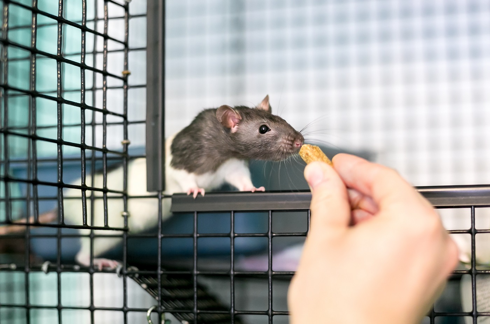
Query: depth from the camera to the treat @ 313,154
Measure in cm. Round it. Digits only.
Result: 37
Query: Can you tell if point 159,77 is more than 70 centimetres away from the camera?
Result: No
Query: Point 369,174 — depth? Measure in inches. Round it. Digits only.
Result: 13
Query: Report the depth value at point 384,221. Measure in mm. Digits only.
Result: 294
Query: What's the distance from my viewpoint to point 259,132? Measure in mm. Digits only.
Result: 482
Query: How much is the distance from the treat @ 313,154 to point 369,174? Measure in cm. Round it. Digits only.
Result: 6
